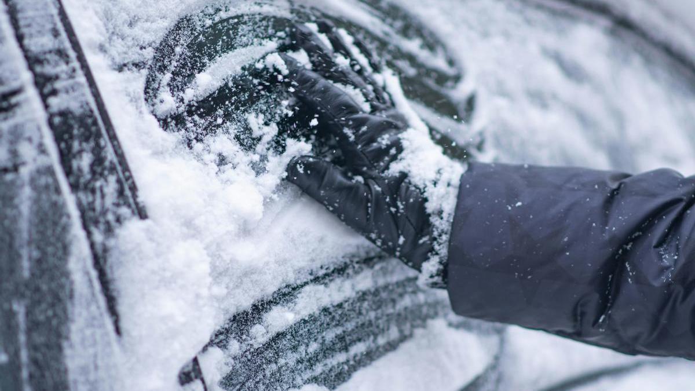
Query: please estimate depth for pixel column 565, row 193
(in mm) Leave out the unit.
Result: 426
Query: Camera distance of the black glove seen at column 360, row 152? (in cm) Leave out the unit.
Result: 43.2
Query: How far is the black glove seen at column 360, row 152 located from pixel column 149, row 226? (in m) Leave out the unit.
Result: 0.160
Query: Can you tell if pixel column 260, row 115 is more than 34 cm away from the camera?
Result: yep
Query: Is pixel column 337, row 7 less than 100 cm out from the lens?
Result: yep
